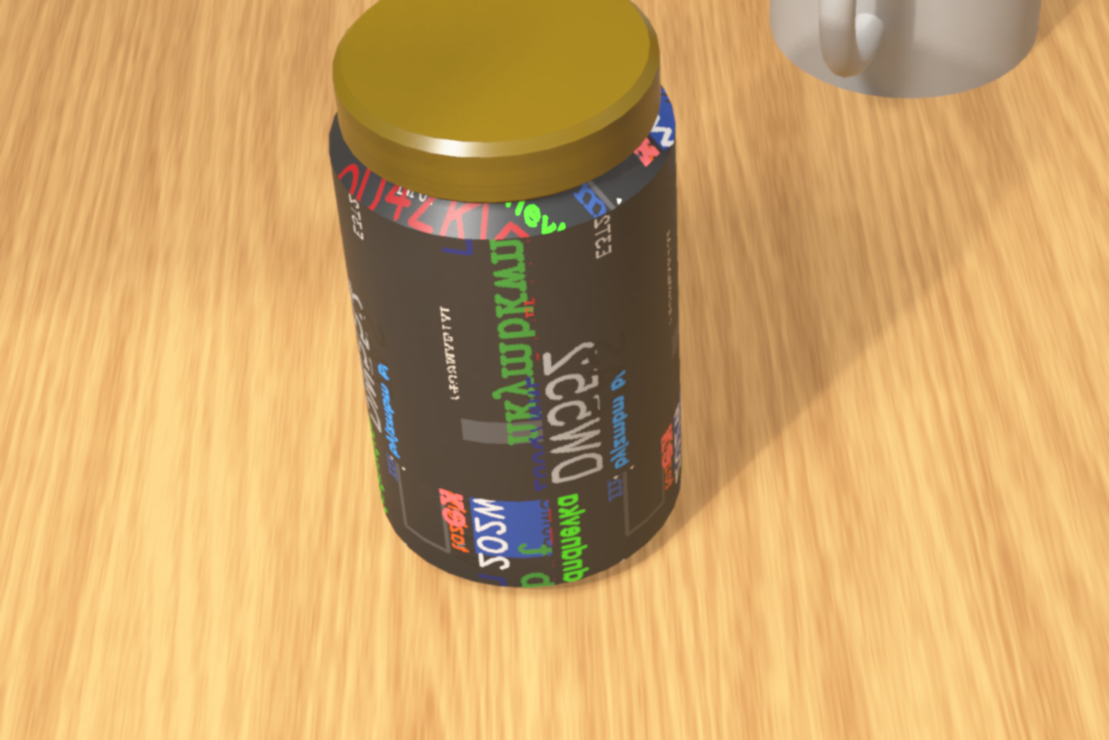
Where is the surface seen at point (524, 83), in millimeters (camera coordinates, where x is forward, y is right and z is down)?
(441, -6, -56)

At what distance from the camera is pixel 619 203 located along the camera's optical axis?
443mm

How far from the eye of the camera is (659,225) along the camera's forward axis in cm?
46.0

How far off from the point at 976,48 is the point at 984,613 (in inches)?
7.88

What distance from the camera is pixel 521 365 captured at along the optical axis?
461mm

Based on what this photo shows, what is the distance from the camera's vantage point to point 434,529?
50.3 centimetres

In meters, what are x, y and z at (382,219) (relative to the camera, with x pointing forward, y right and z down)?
(0.445, -0.034, -0.030)

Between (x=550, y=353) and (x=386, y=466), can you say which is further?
(x=386, y=466)

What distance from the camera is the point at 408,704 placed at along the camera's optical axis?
1.613 feet

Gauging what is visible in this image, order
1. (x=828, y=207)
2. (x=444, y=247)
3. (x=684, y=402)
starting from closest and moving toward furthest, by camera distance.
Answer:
1. (x=444, y=247)
2. (x=684, y=402)
3. (x=828, y=207)

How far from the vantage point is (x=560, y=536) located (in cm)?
49.7

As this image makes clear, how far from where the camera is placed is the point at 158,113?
65.9cm

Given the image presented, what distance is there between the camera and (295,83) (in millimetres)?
666

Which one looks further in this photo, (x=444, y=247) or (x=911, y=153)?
(x=911, y=153)

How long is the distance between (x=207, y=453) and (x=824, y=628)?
0.523ft

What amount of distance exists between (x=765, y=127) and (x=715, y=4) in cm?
6.4

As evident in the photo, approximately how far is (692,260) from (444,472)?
0.136 m
